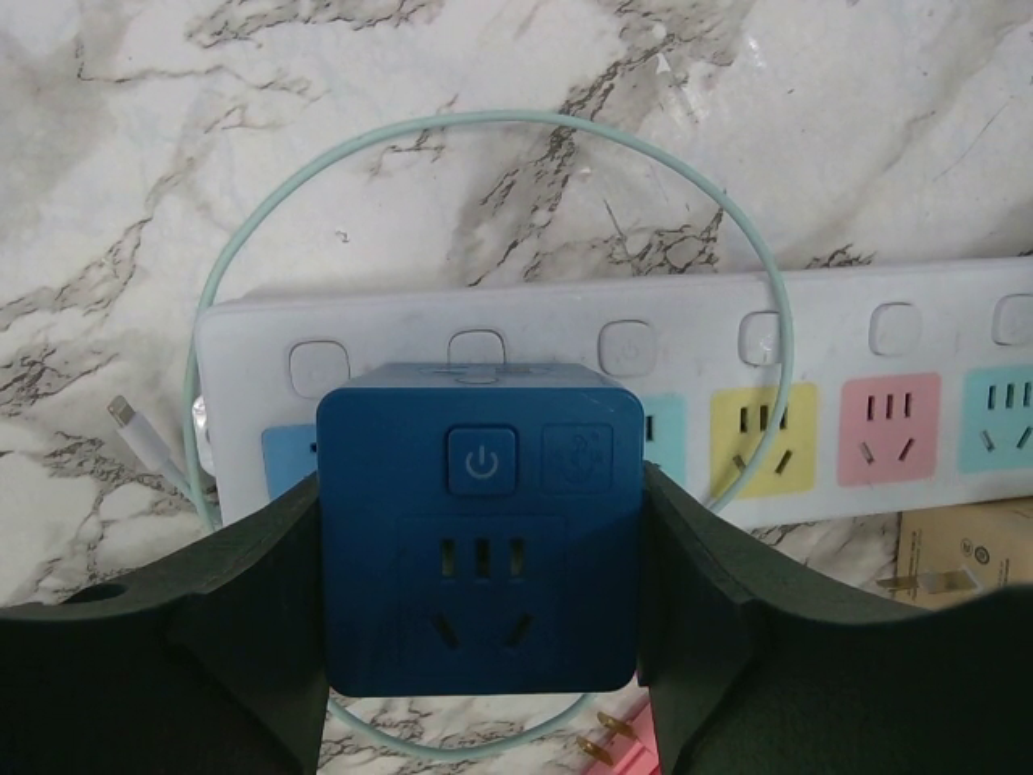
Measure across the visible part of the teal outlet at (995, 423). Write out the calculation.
Actual size ≈ 3.3 cm
Edges: (995, 368), (995, 469)
Size in pixels = 469 - 368 = 101 px
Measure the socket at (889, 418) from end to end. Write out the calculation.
Actual size ≈ 3.4 cm
Edges: (889, 377), (889, 481)
Size in pixels = 481 - 377 = 104 px
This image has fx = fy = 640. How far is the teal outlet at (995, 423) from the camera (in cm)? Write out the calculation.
Depth = focal length * actual size / size in pixels = 640 * 3.3 / 101 = 20.9 cm
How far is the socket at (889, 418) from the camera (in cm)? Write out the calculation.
Depth = focal length * actual size / size in pixels = 640 * 3.4 / 104 = 20.9 cm
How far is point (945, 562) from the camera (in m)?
0.22
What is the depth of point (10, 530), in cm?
19.2
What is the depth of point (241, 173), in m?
0.18
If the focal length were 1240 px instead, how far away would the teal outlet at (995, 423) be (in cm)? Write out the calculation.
Depth = focal length * actual size / size in pixels = 1240 * 3.3 / 101 = 40.5 cm
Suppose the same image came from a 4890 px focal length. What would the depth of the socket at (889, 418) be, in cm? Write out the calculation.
Depth = focal length * actual size / size in pixels = 4890 * 3.4 / 104 = 159.9 cm
